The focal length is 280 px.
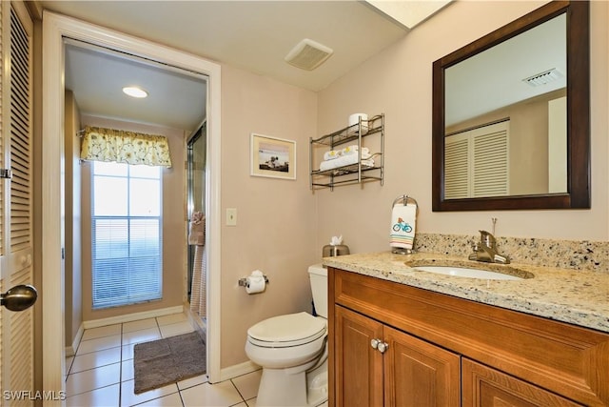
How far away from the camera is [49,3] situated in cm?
136

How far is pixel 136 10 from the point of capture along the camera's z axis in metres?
1.41

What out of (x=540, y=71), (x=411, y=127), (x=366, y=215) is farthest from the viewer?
(x=366, y=215)

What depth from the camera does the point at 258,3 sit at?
1378mm

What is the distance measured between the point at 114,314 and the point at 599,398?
3513mm

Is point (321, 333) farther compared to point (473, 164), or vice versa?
point (321, 333)

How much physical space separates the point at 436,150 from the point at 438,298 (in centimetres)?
84

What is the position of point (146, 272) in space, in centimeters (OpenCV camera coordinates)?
(-174, 75, 304)

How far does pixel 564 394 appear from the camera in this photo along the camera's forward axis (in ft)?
1.97

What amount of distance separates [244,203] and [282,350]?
0.99 meters

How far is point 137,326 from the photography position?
2.78 m

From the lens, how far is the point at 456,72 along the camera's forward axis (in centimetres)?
136

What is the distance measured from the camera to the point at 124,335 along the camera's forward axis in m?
2.58

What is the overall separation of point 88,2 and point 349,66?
4.92 ft

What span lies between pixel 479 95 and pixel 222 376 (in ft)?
7.28

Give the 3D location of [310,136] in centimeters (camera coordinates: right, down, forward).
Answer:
(5, -55, 229)

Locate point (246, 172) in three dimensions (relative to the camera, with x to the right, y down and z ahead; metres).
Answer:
(-0.42, -0.23, 2.00)

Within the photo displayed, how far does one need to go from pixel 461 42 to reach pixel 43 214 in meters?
2.24

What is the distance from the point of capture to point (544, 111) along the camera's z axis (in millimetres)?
1060

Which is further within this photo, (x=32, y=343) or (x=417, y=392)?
(x=32, y=343)

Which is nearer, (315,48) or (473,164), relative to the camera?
(473,164)

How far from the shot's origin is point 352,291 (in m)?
1.15

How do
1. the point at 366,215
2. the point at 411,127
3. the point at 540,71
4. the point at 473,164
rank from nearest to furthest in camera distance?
the point at 540,71
the point at 473,164
the point at 411,127
the point at 366,215
